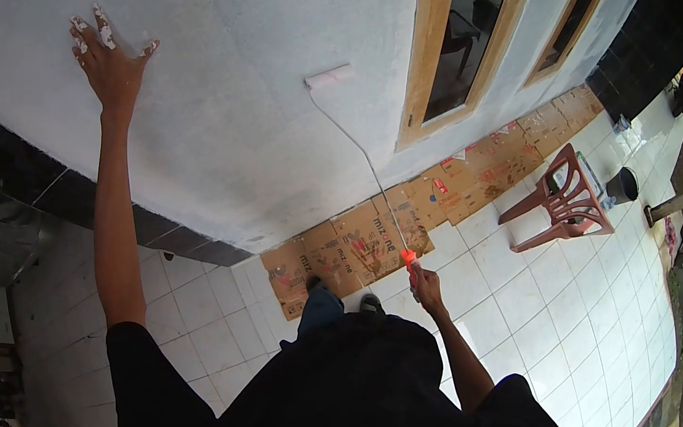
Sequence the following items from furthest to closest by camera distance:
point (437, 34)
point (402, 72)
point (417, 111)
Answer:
1. point (417, 111)
2. point (402, 72)
3. point (437, 34)

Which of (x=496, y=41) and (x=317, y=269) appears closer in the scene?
(x=496, y=41)

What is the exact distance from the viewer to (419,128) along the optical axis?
1.12m

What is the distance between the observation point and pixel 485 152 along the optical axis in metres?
1.71

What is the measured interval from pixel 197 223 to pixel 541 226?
1.96 metres

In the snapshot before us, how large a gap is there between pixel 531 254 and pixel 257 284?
169.4cm

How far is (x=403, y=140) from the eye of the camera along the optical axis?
1.14m

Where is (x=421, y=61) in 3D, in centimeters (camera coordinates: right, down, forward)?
(23.2, -42.2, 70.8)

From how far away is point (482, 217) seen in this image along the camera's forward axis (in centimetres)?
158.3

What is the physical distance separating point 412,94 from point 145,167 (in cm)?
79.5

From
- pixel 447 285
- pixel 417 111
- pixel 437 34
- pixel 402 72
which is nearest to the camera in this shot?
pixel 437 34

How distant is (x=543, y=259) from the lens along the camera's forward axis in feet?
4.98

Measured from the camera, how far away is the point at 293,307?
1541 mm

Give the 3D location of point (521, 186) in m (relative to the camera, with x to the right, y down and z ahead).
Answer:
(1.163, -0.154, 1.594)

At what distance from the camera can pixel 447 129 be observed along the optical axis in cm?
125.7

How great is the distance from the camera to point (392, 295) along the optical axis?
150.0 cm

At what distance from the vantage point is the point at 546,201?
114.5 cm

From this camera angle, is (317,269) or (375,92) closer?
(375,92)

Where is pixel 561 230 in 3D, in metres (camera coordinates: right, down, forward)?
(1.120, 0.104, 1.156)

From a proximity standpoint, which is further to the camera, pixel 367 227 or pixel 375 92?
pixel 367 227

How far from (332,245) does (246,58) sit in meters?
1.26

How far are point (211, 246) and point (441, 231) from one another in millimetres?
1223

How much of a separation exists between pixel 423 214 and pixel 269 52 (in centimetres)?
134.2
